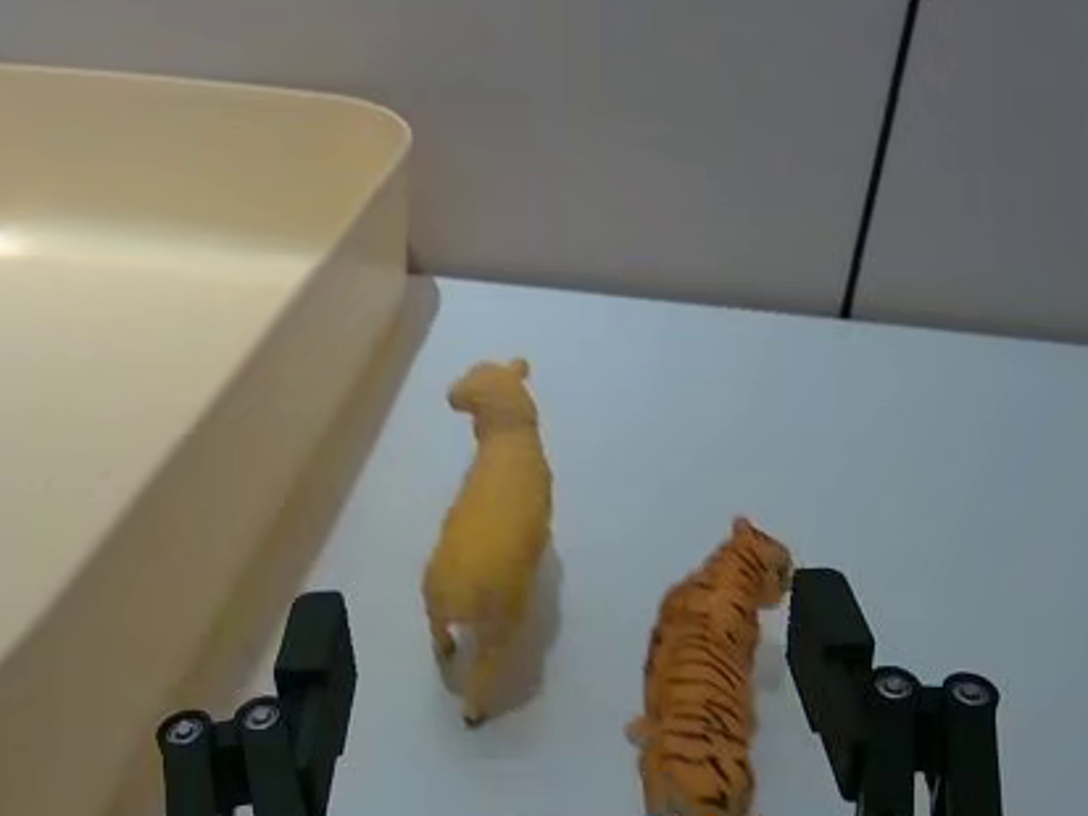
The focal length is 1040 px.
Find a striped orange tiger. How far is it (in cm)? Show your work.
Position in the image: (707, 667)
Opposite edges: (645, 660), (754, 678)
Span in the image = √((754 − 645)² + (678 − 660)²) = 110 px
Real span ≈ 2.5 cm
Distance from the camera = focal length × real span ÷ span in the image = 1040 × 2.5 ÷ 110 = 23.6 cm
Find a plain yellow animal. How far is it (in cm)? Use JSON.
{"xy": [488, 540], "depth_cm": 25.8}
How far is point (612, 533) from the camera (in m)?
0.342
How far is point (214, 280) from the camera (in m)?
0.454
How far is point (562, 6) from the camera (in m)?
0.399
